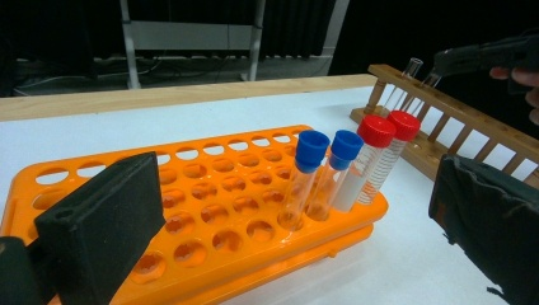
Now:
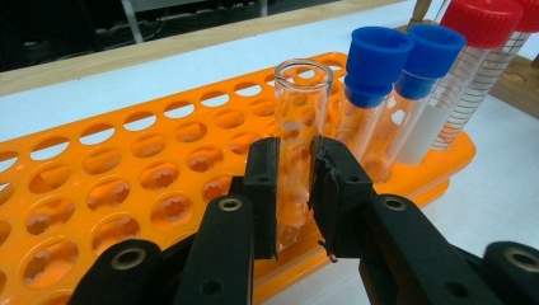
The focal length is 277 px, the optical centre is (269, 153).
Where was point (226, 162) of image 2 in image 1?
[219, 195]
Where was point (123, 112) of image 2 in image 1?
[145, 150]
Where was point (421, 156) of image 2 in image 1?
[349, 207]
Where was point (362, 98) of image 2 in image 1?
[303, 168]
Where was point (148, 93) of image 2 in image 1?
[154, 133]
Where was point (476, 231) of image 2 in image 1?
[389, 267]
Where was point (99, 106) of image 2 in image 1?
[113, 138]
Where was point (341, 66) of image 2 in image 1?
hidden
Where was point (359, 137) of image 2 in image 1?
[303, 191]
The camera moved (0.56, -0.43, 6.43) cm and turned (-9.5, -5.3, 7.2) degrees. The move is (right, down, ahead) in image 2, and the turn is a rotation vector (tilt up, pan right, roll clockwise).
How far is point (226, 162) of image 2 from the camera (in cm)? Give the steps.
In image 1: (219, 195)
Lens distortion: small
Without the rotation = (219, 195) rotated by (9.5, 5.3, -7.2) degrees = (248, 153)
Shift in x = 248 − 226 = 22 px
Pixels from centre = 248 − 269 = -21 px
Depth = (focal length × move right − pixels from centre × move ahead) ÷ shift = (277 × 0.56 − (-21) × 6.43) ÷ 22 = (155.12 − (-135.03)) ÷ 22 = 290.15 ÷ 22 = 13.2 cm
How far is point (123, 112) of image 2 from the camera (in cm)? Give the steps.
In image 1: (145, 150)
Lens distortion: small
Without the rotation = (145, 150) rotated by (9.5, 5.3, -7.2) degrees = (171, 118)
Shift in x = 171 − 123 = 48 px
Pixels from centre = 171 − 269 = -98 px
Depth = (focal length × move right − pixels from centre × move ahead) ÷ shift = (277 × 0.56 − (-98) × 6.43) ÷ 48 = (155.12 − (-630.14)) ÷ 48 = 785.26 ÷ 48 = 16.4 cm
